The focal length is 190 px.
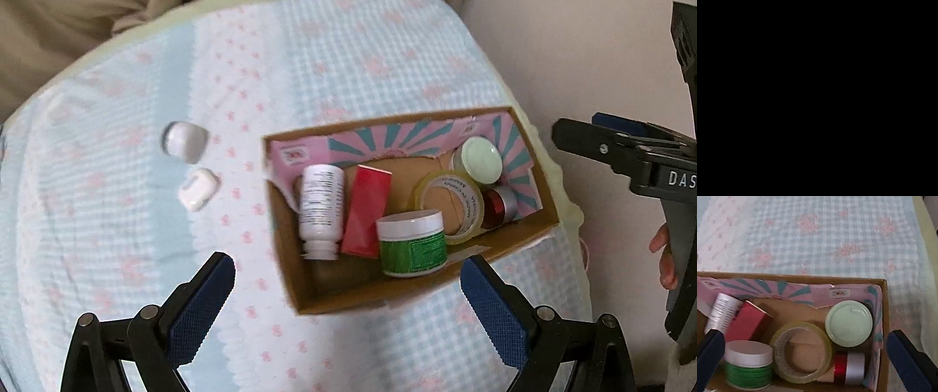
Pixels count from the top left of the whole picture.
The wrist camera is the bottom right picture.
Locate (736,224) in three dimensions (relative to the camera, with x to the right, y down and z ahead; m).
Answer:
(-0.192, -0.163, 0.398)

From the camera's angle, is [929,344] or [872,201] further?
[872,201]

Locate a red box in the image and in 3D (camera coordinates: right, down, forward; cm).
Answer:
(750, 320), at (-10.4, 4.3, 28.3)

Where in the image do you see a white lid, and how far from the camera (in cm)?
(748,363), 21.5 cm

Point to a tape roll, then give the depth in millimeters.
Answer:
[802,351], 294 millimeters

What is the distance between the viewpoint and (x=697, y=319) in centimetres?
27.8

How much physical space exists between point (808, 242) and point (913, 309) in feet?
0.754

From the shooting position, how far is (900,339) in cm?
9.7

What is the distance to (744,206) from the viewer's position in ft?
1.348

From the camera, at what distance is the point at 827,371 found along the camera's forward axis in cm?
27.3

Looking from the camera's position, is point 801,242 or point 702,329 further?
point 801,242

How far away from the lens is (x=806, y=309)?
1.024 ft

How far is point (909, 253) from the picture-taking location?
31.8 centimetres

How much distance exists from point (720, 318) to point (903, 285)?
0.312 meters

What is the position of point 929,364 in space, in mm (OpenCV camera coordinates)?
(54, 35, 75)

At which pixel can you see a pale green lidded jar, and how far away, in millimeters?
(849, 323), 261 millimeters

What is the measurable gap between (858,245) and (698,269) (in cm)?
35.7

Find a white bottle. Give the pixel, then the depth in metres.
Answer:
(723, 308), 0.284 metres

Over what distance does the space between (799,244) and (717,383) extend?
0.927 ft

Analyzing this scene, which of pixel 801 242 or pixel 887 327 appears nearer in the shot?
pixel 887 327

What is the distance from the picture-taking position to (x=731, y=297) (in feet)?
0.954

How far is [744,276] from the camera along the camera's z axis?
249 millimetres
